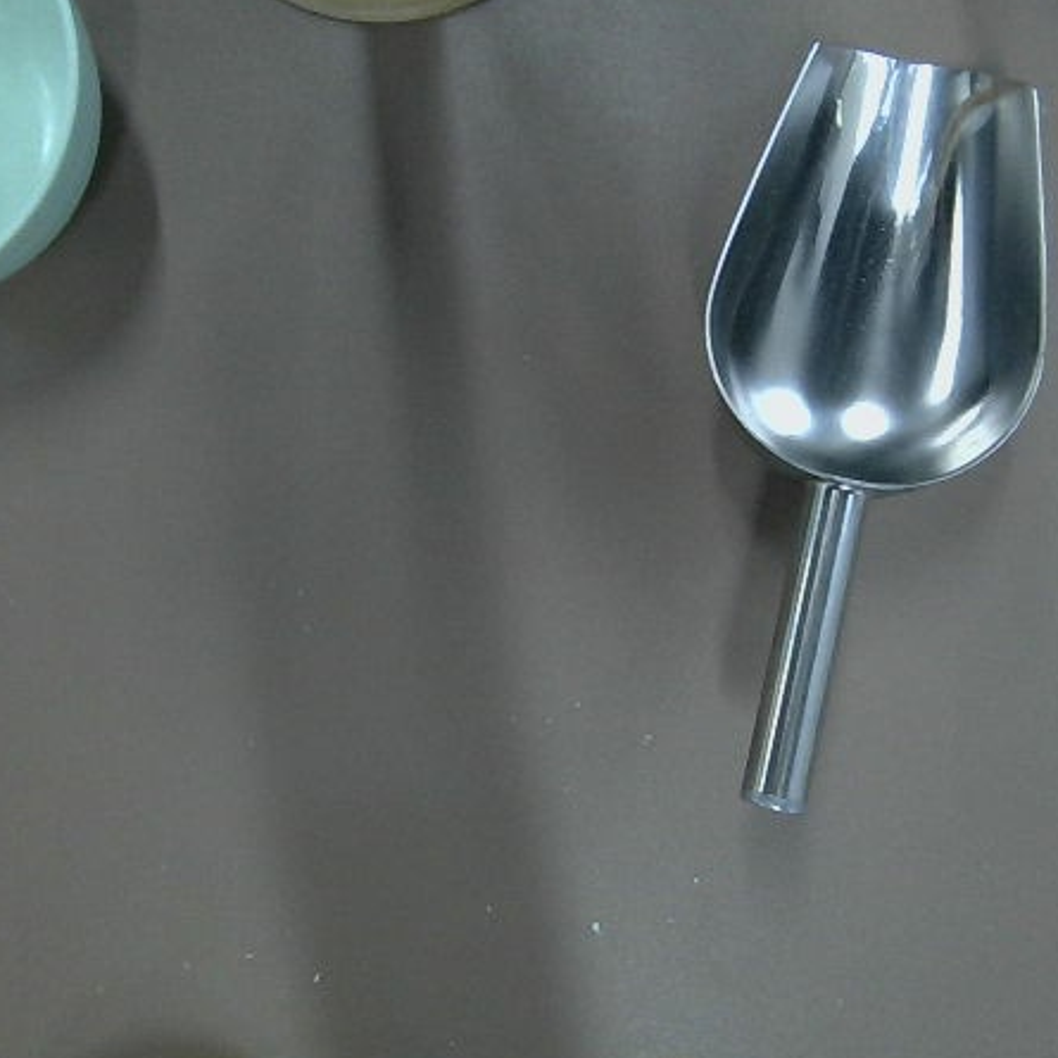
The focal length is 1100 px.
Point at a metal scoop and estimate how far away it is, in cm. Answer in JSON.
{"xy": [878, 288], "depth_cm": 33.3}
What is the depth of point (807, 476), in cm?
31.5
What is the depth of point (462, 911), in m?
0.37
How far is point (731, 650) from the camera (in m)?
0.36
